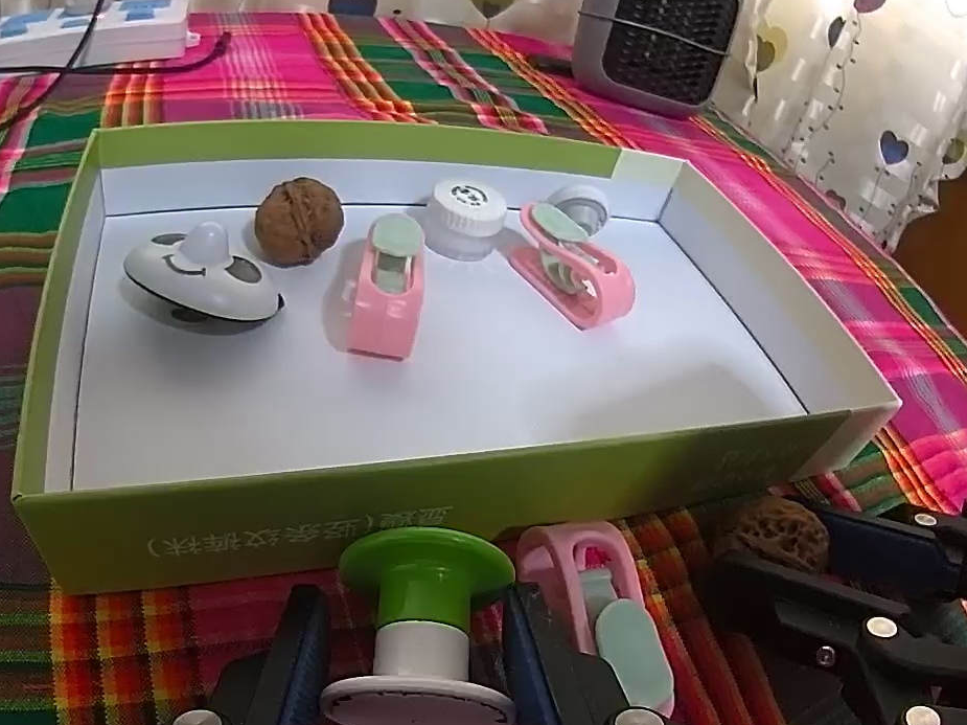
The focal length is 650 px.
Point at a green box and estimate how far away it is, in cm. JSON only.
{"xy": [726, 385], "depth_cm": 20.4}
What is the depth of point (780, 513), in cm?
14.0
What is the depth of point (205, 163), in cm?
19.6
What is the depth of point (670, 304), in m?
0.229
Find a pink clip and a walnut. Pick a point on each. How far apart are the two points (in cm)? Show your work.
Pink clip: pixel (598, 291), depth ~ 19.2 cm
Walnut: pixel (296, 225), depth ~ 18.5 cm
Gap in the image plane ~ 9.5 cm
Depth gap = 19.2 - 18.5 = 0.7 cm
Total distance = sqrt(gap in the image plane**2 + depth gap**2) = sqrt(9.5**2 + 0.7**2) = 9.5 cm
